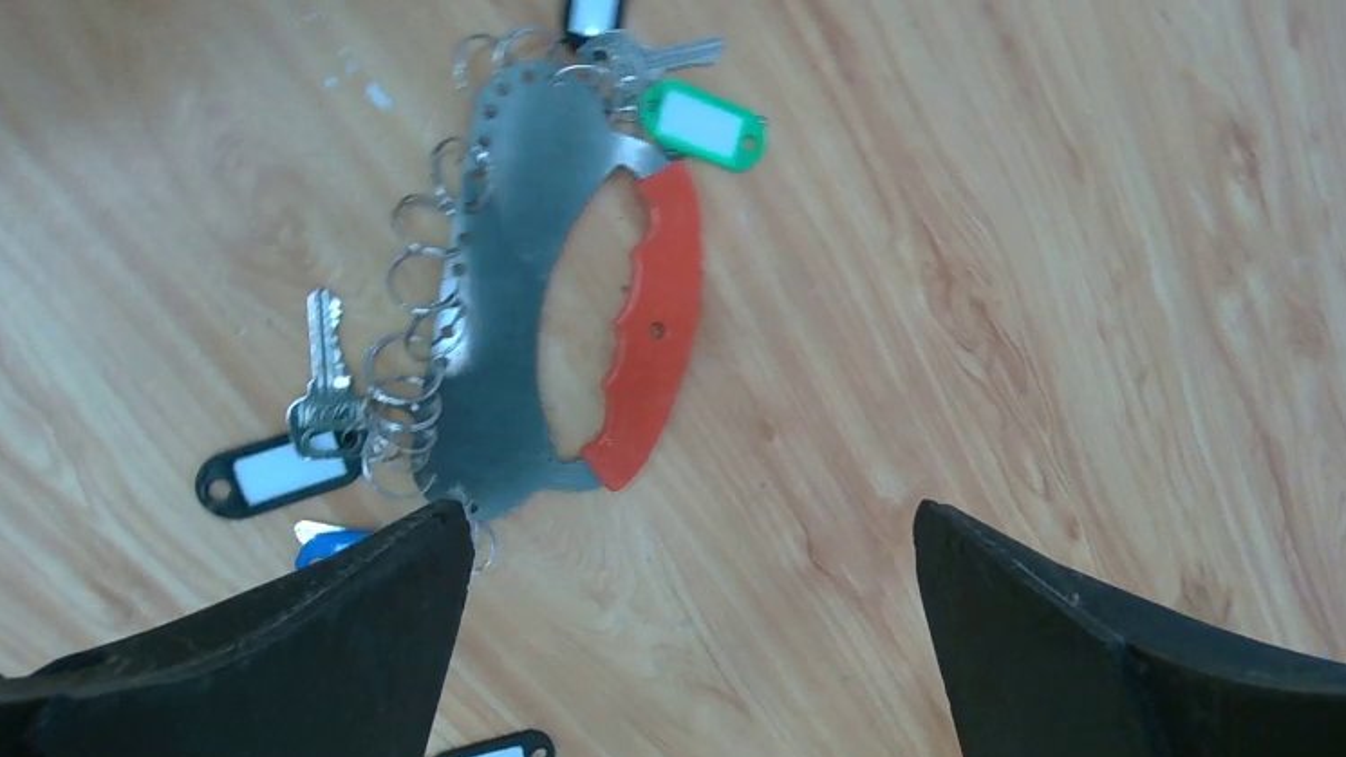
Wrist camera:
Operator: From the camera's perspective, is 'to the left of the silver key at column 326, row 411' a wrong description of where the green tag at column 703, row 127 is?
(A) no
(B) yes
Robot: (B)
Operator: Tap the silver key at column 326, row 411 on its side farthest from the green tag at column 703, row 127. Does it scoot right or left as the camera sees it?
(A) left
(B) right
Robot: (B)
